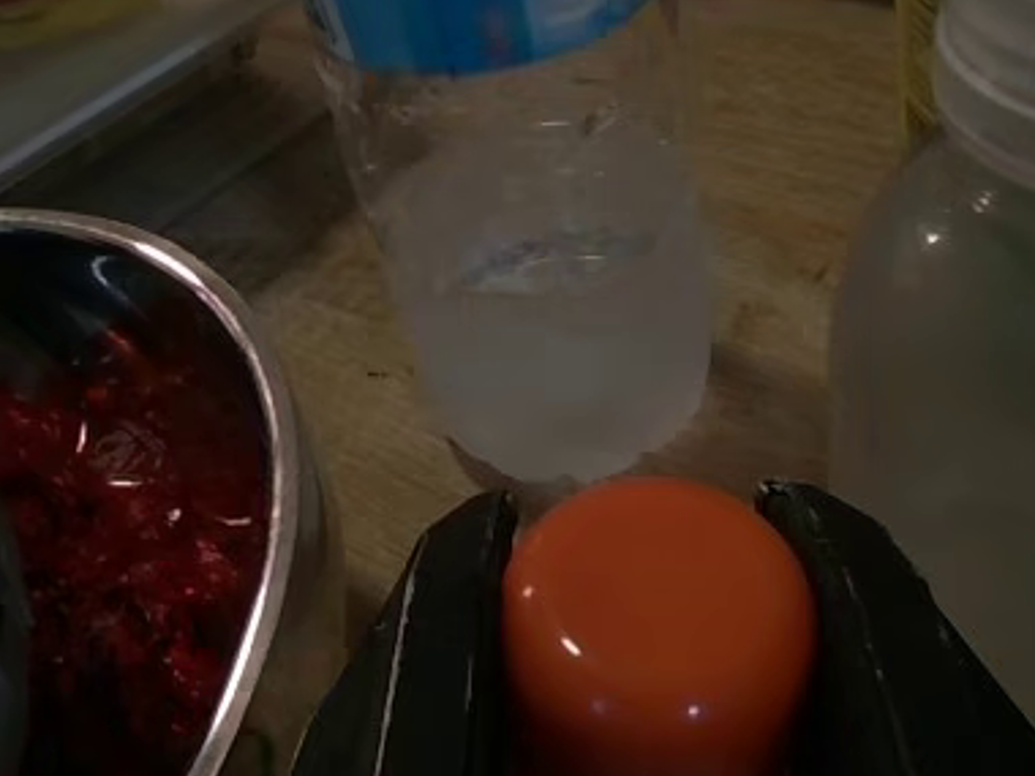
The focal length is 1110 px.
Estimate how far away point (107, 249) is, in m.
0.210
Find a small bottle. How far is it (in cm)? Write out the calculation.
Location: (657, 608)
Opposite edges: (513, 737), (788, 737)
Apparent size = 788 - 513 = 275 px
Real size ≈ 2.0 cm
Depth = focal length * real size / apparent size = 1110 * 2.0 / 275 = 8.1 cm
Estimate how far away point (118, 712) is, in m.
0.194
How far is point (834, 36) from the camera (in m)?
0.399
